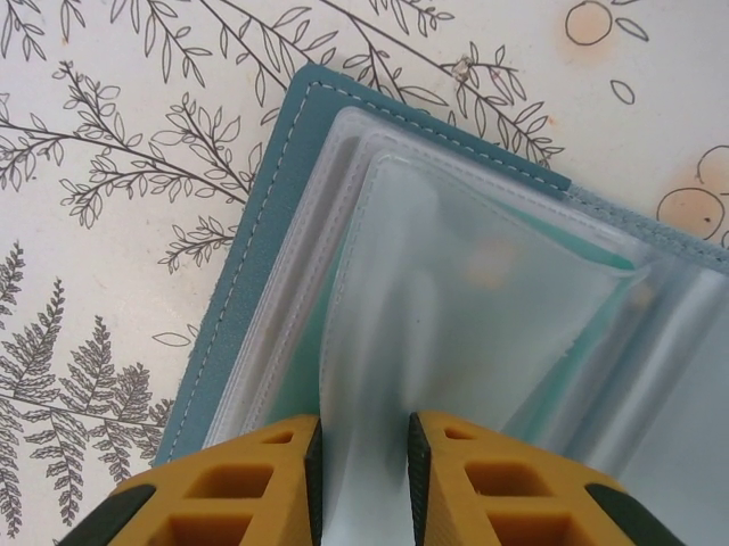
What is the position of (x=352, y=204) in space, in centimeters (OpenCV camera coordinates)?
(-0.3, -1.4, 9.5)

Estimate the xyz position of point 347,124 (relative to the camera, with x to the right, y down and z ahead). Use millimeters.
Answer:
(-4, -30, 92)

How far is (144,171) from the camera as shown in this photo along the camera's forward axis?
3.92 inches

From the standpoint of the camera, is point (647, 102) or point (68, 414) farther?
point (68, 414)

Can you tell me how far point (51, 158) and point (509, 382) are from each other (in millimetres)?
114

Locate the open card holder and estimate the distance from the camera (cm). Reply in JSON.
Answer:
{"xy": [242, 307], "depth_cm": 10.3}

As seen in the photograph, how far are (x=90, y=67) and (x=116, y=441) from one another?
0.09 metres

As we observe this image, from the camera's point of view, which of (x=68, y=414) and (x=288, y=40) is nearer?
(x=288, y=40)

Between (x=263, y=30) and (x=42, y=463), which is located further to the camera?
(x=42, y=463)

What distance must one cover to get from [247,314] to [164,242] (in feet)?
0.08

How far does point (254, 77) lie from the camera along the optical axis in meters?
0.09

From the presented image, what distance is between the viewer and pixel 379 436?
98 millimetres

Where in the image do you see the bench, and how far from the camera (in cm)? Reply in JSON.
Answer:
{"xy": [103, 138], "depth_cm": 9.9}

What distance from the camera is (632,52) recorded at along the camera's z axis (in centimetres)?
8.5

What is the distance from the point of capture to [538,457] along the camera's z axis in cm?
7.0

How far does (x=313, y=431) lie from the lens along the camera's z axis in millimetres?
81

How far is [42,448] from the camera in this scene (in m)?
0.12

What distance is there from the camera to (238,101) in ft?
0.31

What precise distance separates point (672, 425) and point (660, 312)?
0.090 ft
